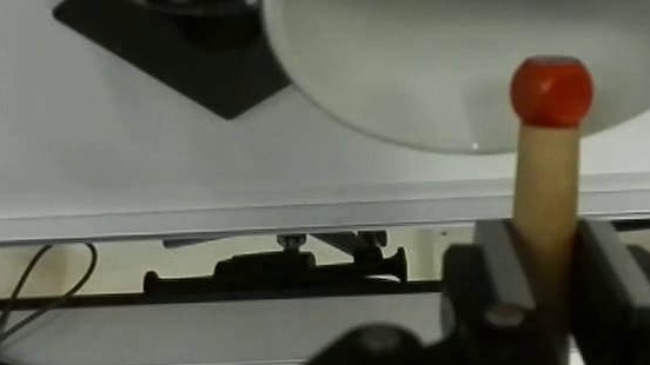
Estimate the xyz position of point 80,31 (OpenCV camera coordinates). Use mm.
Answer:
(-78, -49, 285)

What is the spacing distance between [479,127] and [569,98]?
0.027 meters

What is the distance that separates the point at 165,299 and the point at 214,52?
0.277 metres

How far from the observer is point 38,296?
541mm

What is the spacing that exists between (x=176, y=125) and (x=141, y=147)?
2.1 cm

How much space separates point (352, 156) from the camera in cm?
34.8

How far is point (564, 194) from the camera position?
0.155 metres

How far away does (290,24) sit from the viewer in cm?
14.3

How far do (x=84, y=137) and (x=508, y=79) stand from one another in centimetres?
21.1

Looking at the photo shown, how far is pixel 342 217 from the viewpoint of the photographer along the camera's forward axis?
376mm

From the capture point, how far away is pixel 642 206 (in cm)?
36.0

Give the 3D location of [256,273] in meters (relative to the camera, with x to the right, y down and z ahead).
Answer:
(-0.041, 0.056, 0.532)

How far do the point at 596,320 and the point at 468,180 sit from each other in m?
0.219

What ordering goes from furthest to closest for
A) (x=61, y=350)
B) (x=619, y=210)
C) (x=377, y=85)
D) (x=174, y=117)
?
(x=61, y=350)
(x=619, y=210)
(x=174, y=117)
(x=377, y=85)

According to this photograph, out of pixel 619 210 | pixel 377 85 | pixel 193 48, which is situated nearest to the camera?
pixel 377 85

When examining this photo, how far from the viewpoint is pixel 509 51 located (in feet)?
0.561

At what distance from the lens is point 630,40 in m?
0.159

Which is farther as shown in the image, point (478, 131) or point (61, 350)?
point (61, 350)

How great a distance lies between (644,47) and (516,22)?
2.5 centimetres

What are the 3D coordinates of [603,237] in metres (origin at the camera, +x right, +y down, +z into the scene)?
(0.051, 0.010, 0.156)

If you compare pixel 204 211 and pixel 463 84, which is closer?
pixel 463 84

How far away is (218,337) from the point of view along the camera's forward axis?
525 millimetres

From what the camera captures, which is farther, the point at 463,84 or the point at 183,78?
the point at 183,78
